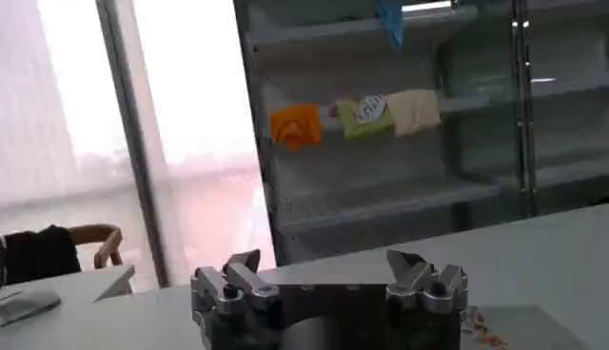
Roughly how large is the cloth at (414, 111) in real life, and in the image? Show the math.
Physical size ≈ 15.6 cm
Edges: (409, 90), (419, 130)
Apparent size = √((419 − 409)² + (130 − 90)²) = 41 px
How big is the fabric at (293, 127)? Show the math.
Physical size ≈ 17.7 cm
Edges: (271, 131), (320, 124)
Apparent size = √((320 − 271)² + (131 − 124)²) = 49 px
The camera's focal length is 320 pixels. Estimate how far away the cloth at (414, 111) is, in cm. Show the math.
Depth = focal length × physical size / apparent size = 320 × 15.6 / 41 = 121.8 cm
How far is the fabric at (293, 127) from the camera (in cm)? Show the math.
Depth = focal length × physical size / apparent size = 320 × 17.7 / 49 = 115.6 cm
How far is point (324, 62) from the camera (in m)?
1.524
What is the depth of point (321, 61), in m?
1.520
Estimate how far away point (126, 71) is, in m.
1.658
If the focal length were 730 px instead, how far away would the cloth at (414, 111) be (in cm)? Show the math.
Depth = focal length × physical size / apparent size = 730 × 15.6 / 41 = 277.8 cm
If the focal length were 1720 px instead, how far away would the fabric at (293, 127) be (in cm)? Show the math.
Depth = focal length × physical size / apparent size = 1720 × 17.7 / 49 = 621.3 cm
